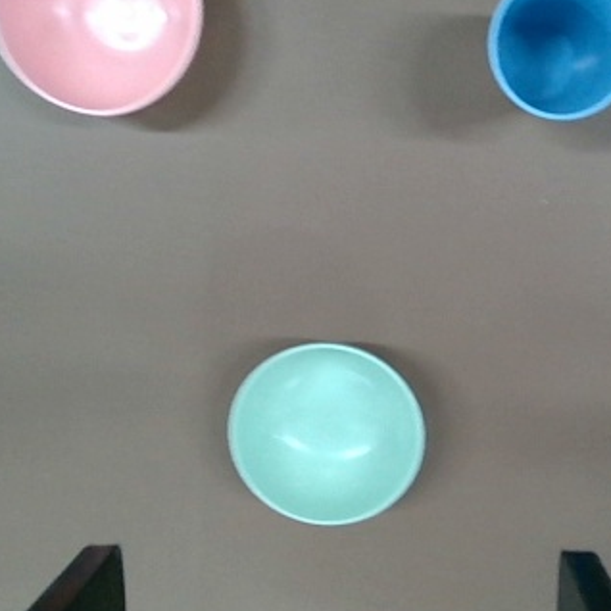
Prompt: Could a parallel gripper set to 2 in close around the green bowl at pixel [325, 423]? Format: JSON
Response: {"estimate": false}

